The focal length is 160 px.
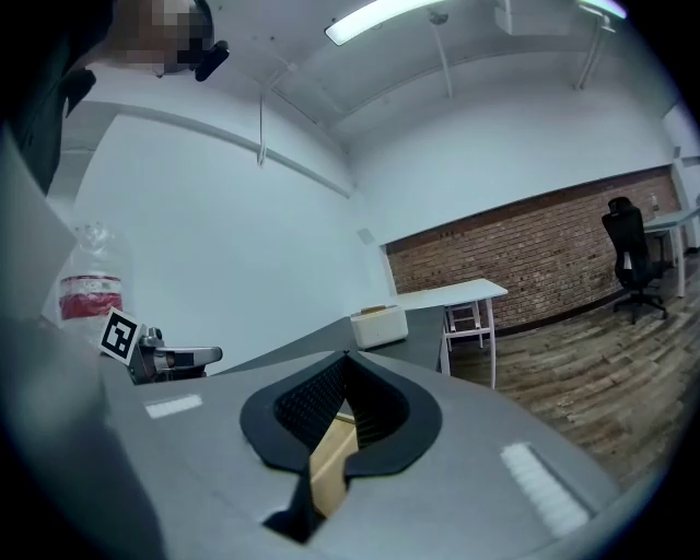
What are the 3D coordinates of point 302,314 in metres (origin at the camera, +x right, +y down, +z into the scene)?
(-0.301, 0.241, 1.014)

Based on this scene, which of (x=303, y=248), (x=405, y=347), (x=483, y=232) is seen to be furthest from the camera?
(x=483, y=232)

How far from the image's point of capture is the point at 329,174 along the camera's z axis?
5.381ft

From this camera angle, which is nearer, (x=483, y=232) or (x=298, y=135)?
(x=298, y=135)

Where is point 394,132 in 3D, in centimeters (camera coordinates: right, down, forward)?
(58.8, -189.8, 173.6)

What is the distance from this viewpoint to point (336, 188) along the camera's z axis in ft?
5.739

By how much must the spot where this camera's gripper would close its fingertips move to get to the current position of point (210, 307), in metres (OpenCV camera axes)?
(-0.604, 0.085, 0.487)

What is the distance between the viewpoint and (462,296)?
988mm

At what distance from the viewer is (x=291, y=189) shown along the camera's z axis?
3.916ft

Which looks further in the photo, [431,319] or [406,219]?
[406,219]

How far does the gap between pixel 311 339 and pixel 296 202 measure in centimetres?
101.9

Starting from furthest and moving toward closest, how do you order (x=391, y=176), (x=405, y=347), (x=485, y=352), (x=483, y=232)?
(x=391, y=176), (x=483, y=232), (x=485, y=352), (x=405, y=347)

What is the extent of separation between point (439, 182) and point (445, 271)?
1.019 metres

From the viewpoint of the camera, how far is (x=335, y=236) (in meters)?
1.547

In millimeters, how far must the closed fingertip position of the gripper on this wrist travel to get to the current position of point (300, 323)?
953

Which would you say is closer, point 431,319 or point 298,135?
point 431,319

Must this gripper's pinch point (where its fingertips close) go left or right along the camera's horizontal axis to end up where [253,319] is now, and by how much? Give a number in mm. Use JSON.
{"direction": "left", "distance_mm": 476}

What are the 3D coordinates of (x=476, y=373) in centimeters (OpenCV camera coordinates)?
(106.0, 81.4, 106.6)

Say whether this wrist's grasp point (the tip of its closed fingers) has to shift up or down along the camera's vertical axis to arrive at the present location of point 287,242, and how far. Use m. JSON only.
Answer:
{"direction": "up", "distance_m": 0.282}

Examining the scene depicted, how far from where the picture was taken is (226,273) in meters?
0.691

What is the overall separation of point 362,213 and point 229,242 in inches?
63.61

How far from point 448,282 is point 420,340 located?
148.1cm

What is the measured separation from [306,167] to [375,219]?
1.031 metres

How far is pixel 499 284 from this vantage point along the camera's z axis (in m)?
1.422

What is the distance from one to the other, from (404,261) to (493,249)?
1.041 m

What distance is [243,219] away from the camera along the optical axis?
81.6 centimetres

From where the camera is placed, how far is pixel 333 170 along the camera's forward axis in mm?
1730
